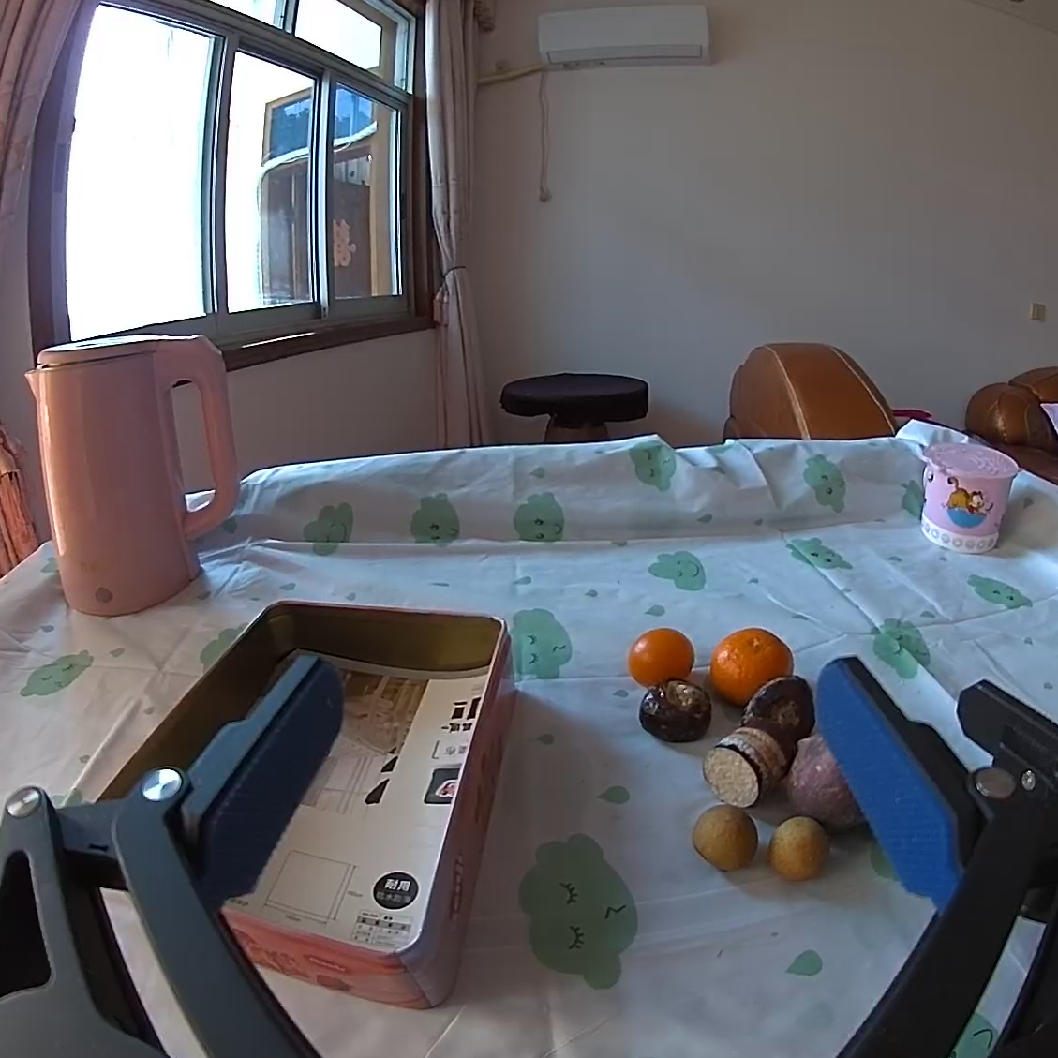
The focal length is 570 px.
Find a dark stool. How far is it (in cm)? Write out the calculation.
Position in the image: (580, 405)
Opposite edges: (504, 410), (648, 404)
Apparent size = √((648 − 504)² + (410 − 404)²) = 144 px
Actual size ≈ 55.4 cm
Distance = focal length × actual size ÷ apparent size = 570 × 55.4 ÷ 144 = 219.3 cm
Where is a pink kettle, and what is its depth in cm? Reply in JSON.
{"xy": [122, 523], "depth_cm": 34.6}
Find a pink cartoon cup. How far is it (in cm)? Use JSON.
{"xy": [970, 481], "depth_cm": 42.9}
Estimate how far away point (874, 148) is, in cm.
200.4
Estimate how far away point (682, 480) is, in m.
0.53
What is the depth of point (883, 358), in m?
2.33
